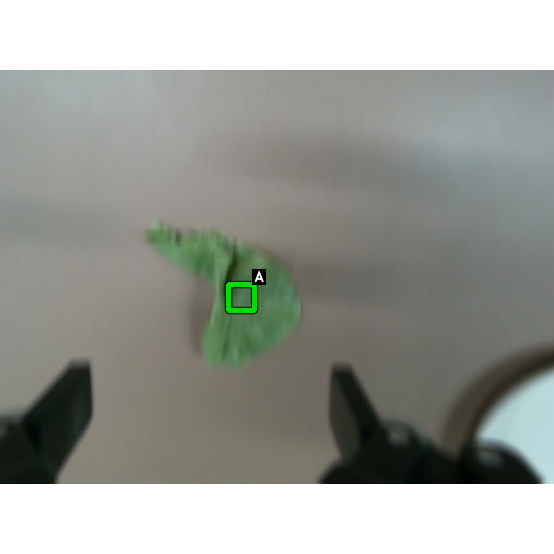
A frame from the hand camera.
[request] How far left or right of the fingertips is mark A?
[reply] right 13 mm
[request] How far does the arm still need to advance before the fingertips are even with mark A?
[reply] about 181 mm
